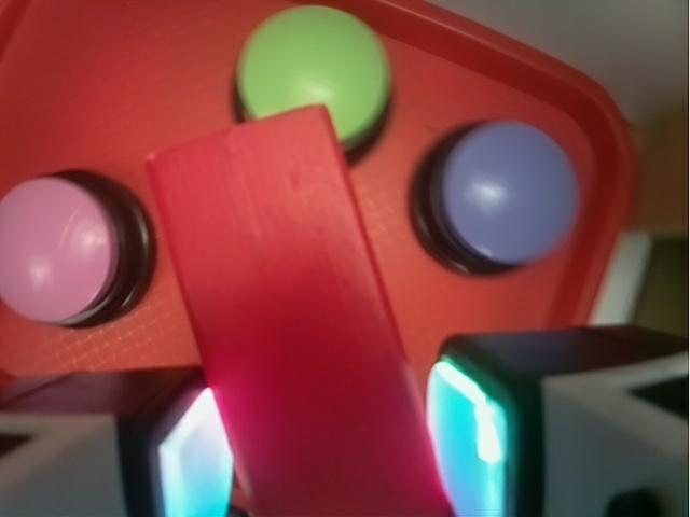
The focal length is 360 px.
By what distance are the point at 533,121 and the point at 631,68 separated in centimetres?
5.7

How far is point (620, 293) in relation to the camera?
20.8 centimetres

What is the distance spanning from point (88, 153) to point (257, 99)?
0.108 m

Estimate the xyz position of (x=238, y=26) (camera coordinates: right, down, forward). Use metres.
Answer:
(-0.050, -0.134, 0.193)

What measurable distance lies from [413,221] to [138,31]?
0.626 ft

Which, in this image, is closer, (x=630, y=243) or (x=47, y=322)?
(x=47, y=322)

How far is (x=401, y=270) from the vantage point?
20.1 centimetres

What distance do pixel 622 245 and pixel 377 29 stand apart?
0.196m

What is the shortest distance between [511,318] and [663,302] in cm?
9.4

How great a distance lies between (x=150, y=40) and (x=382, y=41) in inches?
5.21

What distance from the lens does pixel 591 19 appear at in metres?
0.156

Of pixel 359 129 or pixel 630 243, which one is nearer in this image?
pixel 359 129

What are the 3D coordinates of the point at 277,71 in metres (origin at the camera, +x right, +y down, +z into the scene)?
(-0.023, -0.088, 0.160)

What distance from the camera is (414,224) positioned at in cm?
19.9

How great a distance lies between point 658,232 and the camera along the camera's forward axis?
17.6 cm

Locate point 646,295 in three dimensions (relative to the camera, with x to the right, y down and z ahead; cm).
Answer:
(19.7, 2.0, 20.3)

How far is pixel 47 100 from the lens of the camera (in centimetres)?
19.1

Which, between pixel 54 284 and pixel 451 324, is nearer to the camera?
pixel 54 284

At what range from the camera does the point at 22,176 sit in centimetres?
19.2

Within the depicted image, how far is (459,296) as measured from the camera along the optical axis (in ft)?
0.665

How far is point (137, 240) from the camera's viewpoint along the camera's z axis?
0.592ft
